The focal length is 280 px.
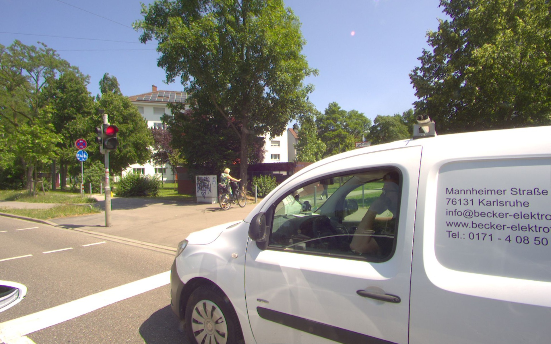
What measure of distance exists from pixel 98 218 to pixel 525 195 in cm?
1163

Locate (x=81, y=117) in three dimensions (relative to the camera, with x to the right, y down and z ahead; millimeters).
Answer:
(-23011, -6741, 33270)

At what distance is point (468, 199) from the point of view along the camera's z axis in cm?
143

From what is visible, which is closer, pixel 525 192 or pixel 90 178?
pixel 525 192

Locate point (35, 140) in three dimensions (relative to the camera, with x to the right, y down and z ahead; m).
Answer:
(-15.65, -2.27, 18.32)

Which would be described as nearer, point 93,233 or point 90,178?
point 93,233

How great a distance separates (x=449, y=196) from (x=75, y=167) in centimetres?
3467

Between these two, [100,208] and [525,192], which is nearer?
[525,192]

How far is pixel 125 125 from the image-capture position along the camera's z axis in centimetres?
2882

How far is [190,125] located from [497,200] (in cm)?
1557

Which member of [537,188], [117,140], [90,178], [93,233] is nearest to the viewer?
[537,188]

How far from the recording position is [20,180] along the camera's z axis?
33.3 m

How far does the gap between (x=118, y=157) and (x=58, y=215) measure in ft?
69.4

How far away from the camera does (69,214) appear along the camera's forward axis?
10643 millimetres

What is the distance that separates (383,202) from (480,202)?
0.53 meters

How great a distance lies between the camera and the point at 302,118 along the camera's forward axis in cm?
1864

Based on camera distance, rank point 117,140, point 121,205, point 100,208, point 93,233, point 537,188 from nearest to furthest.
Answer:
point 537,188 → point 93,233 → point 117,140 → point 100,208 → point 121,205

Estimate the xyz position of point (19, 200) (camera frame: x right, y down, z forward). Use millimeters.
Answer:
(-15856, 1402, 17447)

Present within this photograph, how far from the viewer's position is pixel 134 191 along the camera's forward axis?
19.6 metres

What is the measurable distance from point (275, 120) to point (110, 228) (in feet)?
34.7

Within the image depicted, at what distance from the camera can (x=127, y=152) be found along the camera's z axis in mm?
28528

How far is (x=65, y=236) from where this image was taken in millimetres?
7389

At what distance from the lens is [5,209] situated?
1265 cm
